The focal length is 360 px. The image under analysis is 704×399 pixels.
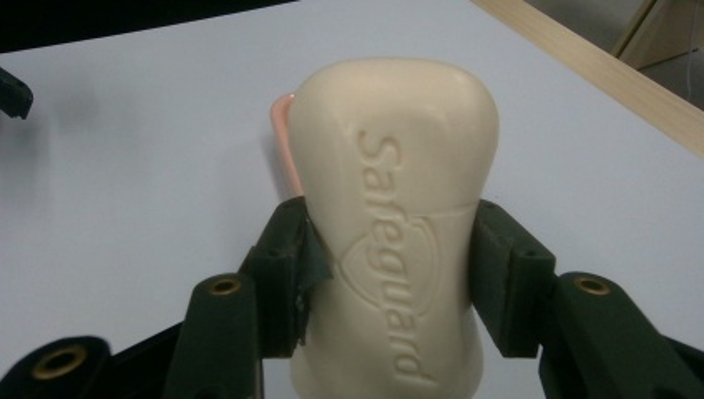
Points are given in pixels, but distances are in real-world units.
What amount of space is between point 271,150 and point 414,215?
19.6 cm

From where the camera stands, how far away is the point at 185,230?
0.719 feet

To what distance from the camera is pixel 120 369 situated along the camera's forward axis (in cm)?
5.9

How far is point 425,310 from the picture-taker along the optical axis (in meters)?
0.083

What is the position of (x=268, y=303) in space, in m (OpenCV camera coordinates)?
(-0.017, 0.021, 0.072)

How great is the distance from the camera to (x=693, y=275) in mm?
208

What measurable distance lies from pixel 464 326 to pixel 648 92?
0.377m

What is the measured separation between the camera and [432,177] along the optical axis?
0.079 m

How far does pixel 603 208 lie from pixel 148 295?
0.925 ft

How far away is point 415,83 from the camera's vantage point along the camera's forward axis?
7.7cm

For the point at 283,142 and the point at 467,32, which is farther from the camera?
the point at 467,32

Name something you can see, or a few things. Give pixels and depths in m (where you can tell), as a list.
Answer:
- pink dish (281, 125)
- soap (399, 216): 0.081 m

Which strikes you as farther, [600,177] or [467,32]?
[467,32]

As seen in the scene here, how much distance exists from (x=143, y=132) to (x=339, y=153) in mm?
246

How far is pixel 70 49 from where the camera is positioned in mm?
328

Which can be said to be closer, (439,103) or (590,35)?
(439,103)

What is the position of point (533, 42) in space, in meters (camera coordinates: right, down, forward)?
(0.195, -0.167, 0.383)

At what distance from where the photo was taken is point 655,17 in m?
1.280
